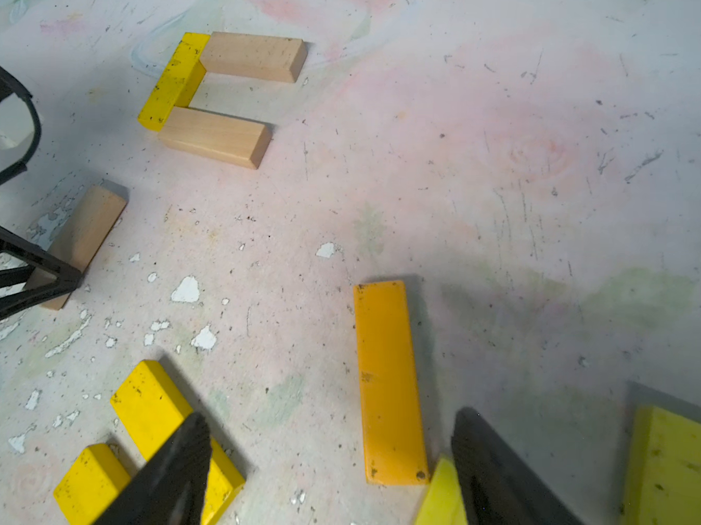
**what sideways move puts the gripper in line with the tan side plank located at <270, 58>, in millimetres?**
43 millimetres left

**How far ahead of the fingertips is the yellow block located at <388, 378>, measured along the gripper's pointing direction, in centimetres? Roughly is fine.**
7 centimetres

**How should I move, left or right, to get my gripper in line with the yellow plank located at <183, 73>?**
Left

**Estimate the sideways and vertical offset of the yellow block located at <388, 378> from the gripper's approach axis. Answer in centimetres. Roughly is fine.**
3 centimetres right; 6 centimetres down

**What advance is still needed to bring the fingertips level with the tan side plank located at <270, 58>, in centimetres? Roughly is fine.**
25 centimetres

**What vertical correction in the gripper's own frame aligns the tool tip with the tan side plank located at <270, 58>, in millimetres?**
72 millimetres up

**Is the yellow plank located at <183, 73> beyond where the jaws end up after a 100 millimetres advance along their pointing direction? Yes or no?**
Yes

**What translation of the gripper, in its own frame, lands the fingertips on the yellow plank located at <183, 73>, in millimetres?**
121 millimetres left; 60 millimetres up; 262 millimetres forward

